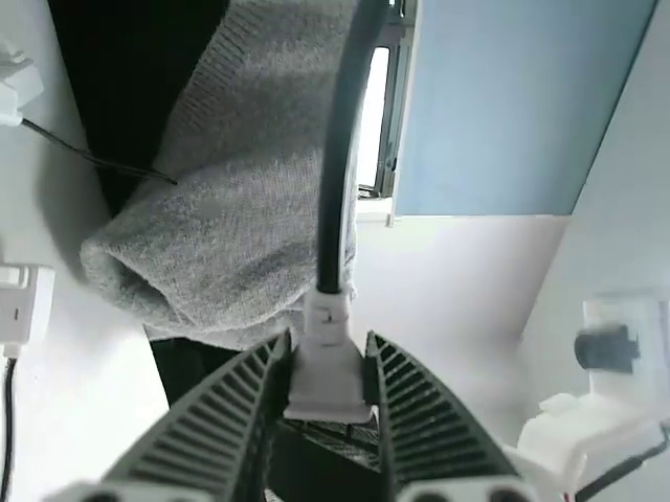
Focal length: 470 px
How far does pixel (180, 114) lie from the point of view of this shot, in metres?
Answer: 0.349 metres
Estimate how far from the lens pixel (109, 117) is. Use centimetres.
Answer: 37.6 centimetres
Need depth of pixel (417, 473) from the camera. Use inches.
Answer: 3.2 inches
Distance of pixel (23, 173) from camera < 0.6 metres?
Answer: yes
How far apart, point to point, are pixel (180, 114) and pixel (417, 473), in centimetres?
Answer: 32.4 centimetres
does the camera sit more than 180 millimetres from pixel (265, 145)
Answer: yes
